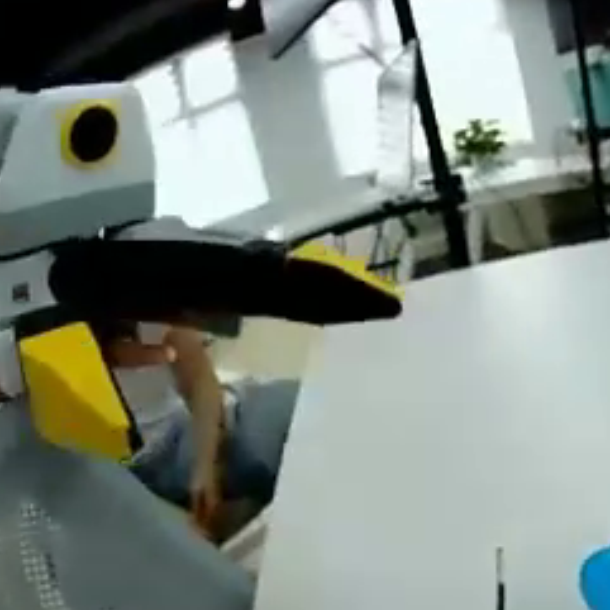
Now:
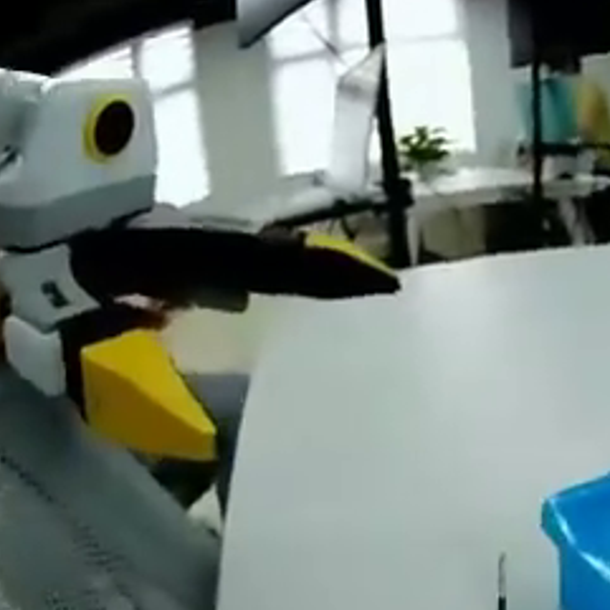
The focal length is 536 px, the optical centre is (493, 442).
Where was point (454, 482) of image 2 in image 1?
[502, 513]
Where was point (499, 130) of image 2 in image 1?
[554, 117]
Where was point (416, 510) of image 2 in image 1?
[460, 547]
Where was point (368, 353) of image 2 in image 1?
[419, 365]
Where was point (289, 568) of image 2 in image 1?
out of view
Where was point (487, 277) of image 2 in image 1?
[544, 274]
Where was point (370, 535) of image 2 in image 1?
[411, 576]
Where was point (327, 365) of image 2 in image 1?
[376, 381]
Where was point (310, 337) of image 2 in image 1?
[360, 350]
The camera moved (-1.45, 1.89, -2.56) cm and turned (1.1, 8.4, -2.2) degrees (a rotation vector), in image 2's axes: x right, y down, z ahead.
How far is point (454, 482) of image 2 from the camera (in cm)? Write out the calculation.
Same point in image 1: (502, 513)
Lens distortion: small
Corrected for the turn = (502, 513) rotated by (-1.1, -8.4, 2.2) degrees = (420, 523)
Parallax in y = 523 - 482 = 41 px
Pixels from centre = 523 - 442 = 81 px
Depth = (focal length × move down - pixels from centre × move ahead) / parallax = (536 × 1.89 - 81 × (-2.56)) / 41 = (1013.04 - (-207.36)) / 41 = 1220.4 / 41 = 29.8 cm
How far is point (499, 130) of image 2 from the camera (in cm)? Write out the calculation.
Same point in image 1: (554, 117)
Lens distortion: too large to triangulate
Depth ≈ 370.3 cm
